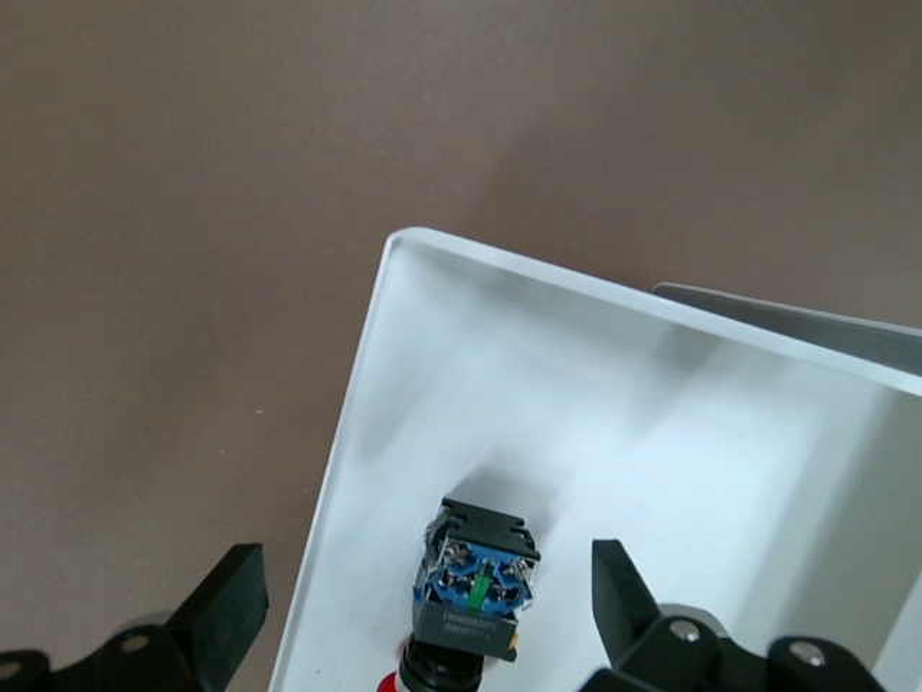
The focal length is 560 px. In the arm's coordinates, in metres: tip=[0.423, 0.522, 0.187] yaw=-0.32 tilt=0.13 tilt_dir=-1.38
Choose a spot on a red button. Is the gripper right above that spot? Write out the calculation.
Red button: pixel (473, 596)
Spot straight below the gripper: (426, 495)
Gap right in the image ≈ 0.013 m
Gap up in the image ≈ -0.014 m
Image right, in the arm's axes = (cos(yaw), sin(yaw)) = (cos(-0.32), sin(-0.32)) = (0.949, -0.315)
Image up, in the arm's axes = (-sin(yaw), cos(yaw)) = (0.315, 0.949)
Move = gap right × image right + gap up × image up = 0.013 × (0.949, -0.315) + (-0.014) × (0.315, 0.949) = (0.008, -0.017) m
Goal = tip + move = (0.423, 0.522) + (0.008, -0.017) = (0.431, 0.505) m
Length of the move = √(0.008² + (-0.017)²) = 0.019 m
Lined up (within 0.02 m)? 0.019 < 0.02, so yes
